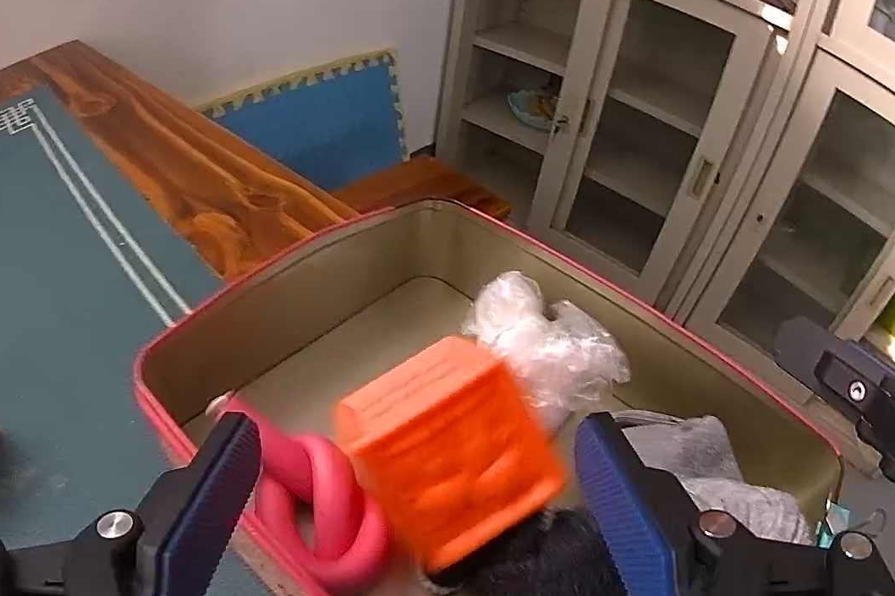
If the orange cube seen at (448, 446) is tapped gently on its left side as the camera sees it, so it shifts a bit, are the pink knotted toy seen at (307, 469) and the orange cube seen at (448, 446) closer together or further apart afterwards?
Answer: Further apart
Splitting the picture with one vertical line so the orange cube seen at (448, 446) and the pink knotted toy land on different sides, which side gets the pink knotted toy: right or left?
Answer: Left
